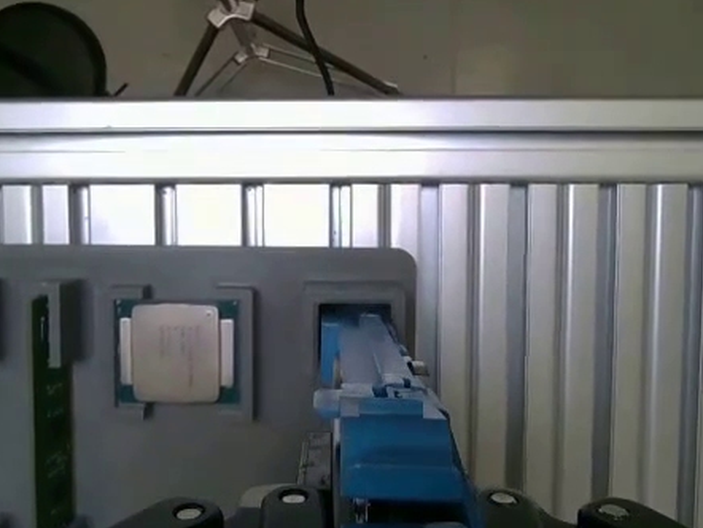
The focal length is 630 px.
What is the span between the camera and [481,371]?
11.42 inches

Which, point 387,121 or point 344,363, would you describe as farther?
point 387,121

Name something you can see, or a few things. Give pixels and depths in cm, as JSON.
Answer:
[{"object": "tray", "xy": [274, 287], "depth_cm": 27.6}, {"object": "green memory stick", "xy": [53, 430], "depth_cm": 26.2}, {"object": "disk", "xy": [385, 477], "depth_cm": 11.1}, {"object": "chip", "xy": [177, 350], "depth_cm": 26.3}]

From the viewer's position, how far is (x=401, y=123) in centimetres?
28.4

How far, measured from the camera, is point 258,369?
0.276m

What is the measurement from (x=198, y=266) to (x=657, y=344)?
0.694ft

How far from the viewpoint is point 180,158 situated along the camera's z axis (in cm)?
27.9

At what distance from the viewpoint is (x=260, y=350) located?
0.275 meters

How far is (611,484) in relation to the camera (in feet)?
0.963

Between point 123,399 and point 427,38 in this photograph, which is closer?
point 123,399

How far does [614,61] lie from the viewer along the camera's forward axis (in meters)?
1.103

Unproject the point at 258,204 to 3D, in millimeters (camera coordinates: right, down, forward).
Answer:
(-42, -27, 283)

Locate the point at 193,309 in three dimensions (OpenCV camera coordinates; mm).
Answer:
(-67, 19, 262)

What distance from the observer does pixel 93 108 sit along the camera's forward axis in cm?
27.5

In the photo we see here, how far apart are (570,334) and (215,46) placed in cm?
87.3

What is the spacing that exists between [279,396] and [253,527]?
0.550 feet

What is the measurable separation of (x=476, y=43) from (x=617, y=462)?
3.052 ft

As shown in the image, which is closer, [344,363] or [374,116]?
[344,363]
